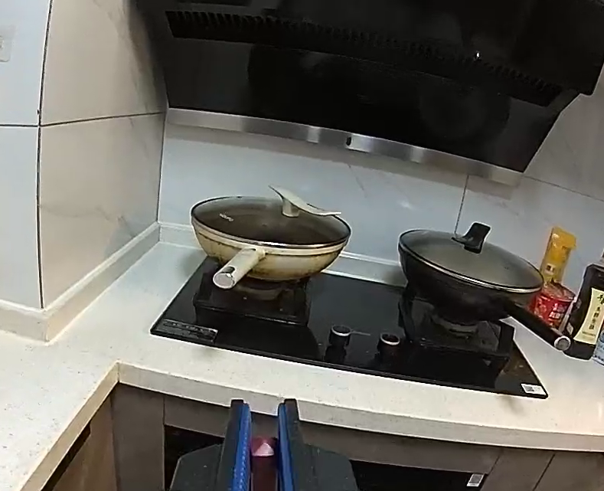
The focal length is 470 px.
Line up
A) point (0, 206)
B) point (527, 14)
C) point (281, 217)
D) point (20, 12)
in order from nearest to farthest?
point (20, 12)
point (0, 206)
point (527, 14)
point (281, 217)

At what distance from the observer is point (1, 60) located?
573mm

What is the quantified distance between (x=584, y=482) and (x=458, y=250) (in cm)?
55.2

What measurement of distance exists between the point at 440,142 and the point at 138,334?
0.787 m

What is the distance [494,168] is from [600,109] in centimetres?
41.0

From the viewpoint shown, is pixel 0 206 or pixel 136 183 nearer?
pixel 0 206

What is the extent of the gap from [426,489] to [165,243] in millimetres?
902

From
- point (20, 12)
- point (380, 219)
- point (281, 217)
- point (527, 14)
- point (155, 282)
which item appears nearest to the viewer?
point (20, 12)

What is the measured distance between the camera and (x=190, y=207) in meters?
1.243

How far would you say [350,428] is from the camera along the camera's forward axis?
28.14 inches

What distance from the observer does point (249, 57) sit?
962 mm

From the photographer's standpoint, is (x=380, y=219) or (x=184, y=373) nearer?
(x=184, y=373)

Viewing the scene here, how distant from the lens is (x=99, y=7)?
2.275ft

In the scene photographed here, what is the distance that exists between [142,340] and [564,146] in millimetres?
1145

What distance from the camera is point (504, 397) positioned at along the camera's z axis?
30.75 inches

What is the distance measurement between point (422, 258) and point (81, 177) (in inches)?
25.69

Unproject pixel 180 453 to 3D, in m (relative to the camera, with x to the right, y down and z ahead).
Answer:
(-0.216, 0.374, 0.769)

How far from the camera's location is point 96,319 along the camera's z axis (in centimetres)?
80.6

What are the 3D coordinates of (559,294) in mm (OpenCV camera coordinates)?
(662, 111, 1076)

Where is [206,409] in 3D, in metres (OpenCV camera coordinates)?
(-0.154, 0.265, 0.722)

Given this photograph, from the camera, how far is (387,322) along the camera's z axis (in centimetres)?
99.1

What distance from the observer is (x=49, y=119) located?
62.9 cm

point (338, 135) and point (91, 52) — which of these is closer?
point (91, 52)
